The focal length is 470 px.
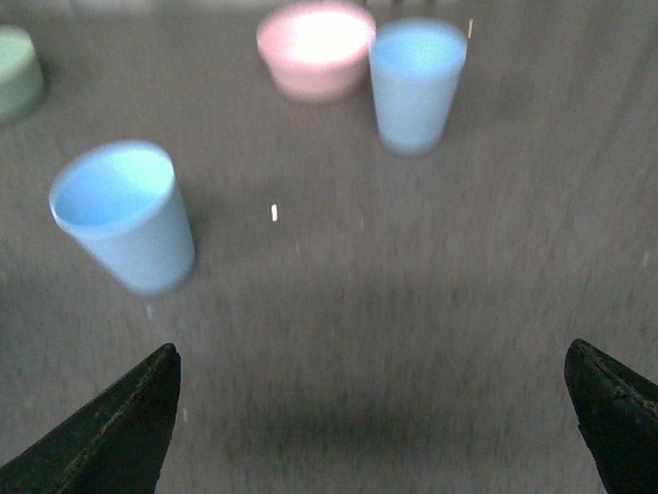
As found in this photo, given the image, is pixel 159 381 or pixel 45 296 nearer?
pixel 159 381

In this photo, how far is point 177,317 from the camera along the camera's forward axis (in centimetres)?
32.2

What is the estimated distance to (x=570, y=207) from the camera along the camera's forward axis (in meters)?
0.37

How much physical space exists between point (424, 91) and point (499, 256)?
0.447 feet

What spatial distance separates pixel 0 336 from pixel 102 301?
0.227 feet

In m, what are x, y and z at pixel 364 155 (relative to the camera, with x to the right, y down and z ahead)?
(0.033, -0.084, 0.428)

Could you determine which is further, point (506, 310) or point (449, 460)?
point (506, 310)

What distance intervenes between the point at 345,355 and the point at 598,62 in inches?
17.94

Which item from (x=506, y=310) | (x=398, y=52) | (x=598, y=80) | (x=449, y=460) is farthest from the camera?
(x=598, y=80)

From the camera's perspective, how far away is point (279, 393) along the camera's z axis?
0.927 feet

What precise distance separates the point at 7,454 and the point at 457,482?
0.25 meters

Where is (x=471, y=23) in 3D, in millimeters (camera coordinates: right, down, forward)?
(181, -284, 589)

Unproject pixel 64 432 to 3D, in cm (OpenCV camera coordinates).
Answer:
(-4.0, 2.8, 7.1)

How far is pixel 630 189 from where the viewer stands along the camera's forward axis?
0.38 metres

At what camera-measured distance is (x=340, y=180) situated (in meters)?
0.41

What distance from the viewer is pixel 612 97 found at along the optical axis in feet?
1.54

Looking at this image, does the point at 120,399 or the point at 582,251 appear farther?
the point at 582,251

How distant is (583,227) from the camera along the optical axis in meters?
0.36

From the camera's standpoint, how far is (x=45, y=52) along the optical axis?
0.60m

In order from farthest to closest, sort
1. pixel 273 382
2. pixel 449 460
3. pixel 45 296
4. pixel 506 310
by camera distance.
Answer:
pixel 45 296
pixel 506 310
pixel 273 382
pixel 449 460

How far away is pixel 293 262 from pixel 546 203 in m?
0.21

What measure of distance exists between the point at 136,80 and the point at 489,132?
39.9cm

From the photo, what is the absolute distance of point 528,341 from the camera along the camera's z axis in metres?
0.30
